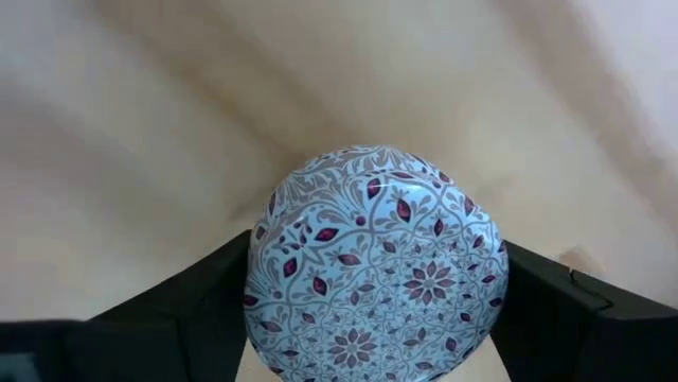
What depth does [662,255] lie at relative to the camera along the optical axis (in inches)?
5.86

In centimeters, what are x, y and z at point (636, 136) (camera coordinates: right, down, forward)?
(10.7, -1.9, 12.2)

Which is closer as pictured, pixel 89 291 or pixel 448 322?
pixel 448 322

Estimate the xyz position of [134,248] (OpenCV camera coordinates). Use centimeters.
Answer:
(-7.3, 2.1, 12.3)

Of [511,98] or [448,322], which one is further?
[511,98]

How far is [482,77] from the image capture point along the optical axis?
108 millimetres

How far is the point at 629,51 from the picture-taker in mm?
109

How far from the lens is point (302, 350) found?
0.265ft

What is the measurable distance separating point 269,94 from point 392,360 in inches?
3.18

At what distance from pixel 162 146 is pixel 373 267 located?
0.255 feet

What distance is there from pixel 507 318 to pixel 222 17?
0.108 m

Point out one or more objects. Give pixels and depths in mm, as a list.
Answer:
- patterned ball (376, 277): 75 mm

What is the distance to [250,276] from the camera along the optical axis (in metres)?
0.078

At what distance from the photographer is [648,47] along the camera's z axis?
10.9 cm

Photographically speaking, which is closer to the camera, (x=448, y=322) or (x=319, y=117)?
(x=448, y=322)

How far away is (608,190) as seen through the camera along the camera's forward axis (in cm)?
13.1

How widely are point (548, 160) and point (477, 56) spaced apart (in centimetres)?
4.8

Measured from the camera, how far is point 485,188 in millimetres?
126
